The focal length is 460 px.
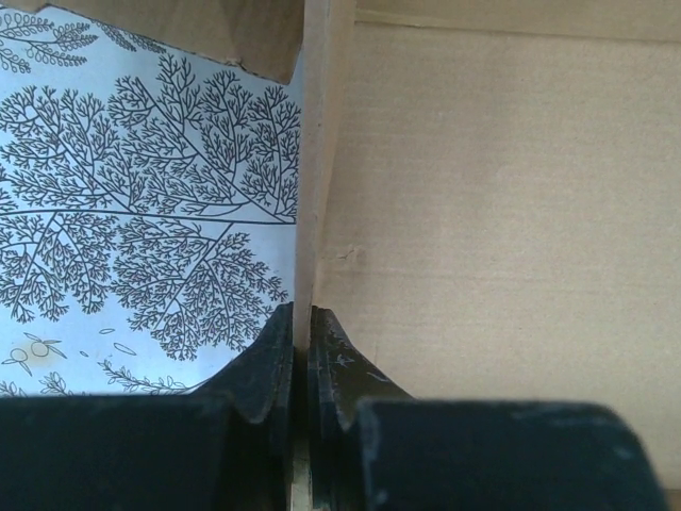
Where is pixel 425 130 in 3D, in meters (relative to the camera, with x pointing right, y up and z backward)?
(0.027, 0.041, -0.151)

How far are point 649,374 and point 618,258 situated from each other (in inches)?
2.12

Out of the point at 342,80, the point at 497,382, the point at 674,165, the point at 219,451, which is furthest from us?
the point at 497,382

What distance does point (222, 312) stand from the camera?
169 millimetres

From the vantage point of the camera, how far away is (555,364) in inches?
7.19

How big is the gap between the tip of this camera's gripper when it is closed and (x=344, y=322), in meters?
0.026

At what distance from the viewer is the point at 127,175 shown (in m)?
0.151

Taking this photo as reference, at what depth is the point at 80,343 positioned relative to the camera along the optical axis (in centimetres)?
16.9

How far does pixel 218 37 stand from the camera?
4.34 inches

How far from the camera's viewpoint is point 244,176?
0.504ft

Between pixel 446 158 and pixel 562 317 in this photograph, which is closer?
pixel 446 158

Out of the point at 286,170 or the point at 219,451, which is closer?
the point at 219,451

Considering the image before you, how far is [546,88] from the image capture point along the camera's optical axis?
0.150m

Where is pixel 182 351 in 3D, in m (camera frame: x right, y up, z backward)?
(-0.061, -0.037, -0.173)

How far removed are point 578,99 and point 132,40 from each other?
0.143 m

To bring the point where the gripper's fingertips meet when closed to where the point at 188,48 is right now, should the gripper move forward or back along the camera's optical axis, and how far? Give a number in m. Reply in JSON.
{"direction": "back", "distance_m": 0.040}

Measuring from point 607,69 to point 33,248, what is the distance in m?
0.202

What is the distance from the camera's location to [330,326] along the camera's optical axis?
11.9 centimetres

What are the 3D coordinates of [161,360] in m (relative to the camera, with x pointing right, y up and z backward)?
(-0.070, -0.041, -0.173)

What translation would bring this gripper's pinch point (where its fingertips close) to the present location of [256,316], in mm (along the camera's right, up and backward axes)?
(-21, -3, -21)

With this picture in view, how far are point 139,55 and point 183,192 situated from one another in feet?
0.145

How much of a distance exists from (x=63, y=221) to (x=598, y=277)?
193mm

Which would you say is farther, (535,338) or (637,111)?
(535,338)

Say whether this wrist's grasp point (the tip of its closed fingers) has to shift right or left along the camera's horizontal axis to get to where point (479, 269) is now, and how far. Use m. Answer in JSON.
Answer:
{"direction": "right", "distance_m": 0.061}

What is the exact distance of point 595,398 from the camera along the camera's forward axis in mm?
189

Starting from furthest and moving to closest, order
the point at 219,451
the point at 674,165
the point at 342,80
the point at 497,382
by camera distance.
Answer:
the point at 497,382 > the point at 674,165 > the point at 342,80 > the point at 219,451

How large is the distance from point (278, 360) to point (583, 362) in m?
0.141
